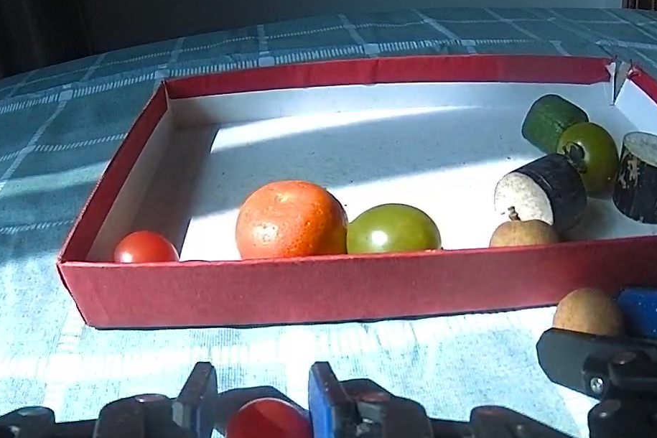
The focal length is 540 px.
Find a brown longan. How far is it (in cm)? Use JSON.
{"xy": [523, 235], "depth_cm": 17.8}
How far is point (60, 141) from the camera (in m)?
0.37
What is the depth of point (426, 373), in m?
0.17
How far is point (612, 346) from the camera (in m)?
0.13
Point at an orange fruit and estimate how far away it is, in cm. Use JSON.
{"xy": [291, 220], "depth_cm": 19.4}
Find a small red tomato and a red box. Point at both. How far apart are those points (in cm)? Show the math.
Small red tomato: pixel (146, 247), depth ≈ 20.6 cm
Red box: pixel (317, 285), depth ≈ 17.9 cm
Offset in the image plane ≈ 6.5 cm
Depth offset = 20.6 - 17.9 = 2.7 cm
Straight-line distance = sqrt(offset in the image plane^2 + depth offset^2) = sqrt(6.5^2 + 2.7^2) = 7.0 cm
